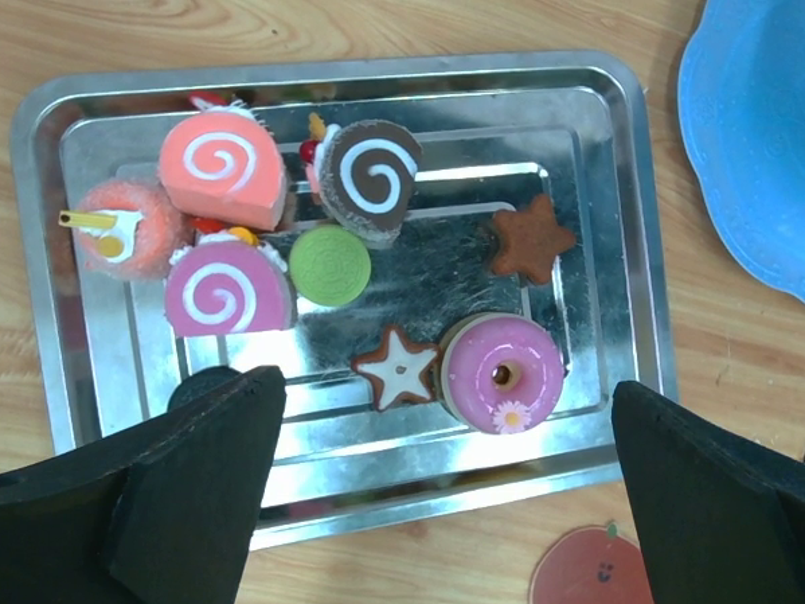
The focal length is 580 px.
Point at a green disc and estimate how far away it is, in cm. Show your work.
Position in the image: (331, 265)
Endpoints: (289, 266), (371, 266)
Apparent size = 371 - 289 = 82 px
Physical size ≈ 4.4 cm
Distance = focal length × physical size / apparent size = 580 × 4.4 / 82 = 31.1 cm
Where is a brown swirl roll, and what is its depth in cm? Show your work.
Position in the image: (371, 179)
Endpoints: (347, 227), (385, 122)
Apparent size = √((385 - 347)² + (227 - 122)²) = 112 px
Physical size ≈ 5.8 cm
Distance = focal length × physical size / apparent size = 580 × 5.8 / 112 = 30.0 cm
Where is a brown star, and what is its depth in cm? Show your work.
Position in the image: (531, 241)
Endpoints: (532, 283), (535, 196)
Apparent size = √((535 - 532)² + (283 - 196)²) = 87 px
Physical size ≈ 5.1 cm
Distance = focal length × physical size / apparent size = 580 × 5.1 / 87 = 34.0 cm
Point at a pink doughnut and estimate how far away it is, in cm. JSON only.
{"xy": [501, 374], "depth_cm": 34.9}
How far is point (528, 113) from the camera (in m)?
0.348
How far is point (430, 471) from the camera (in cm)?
34.0
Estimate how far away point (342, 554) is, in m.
0.333
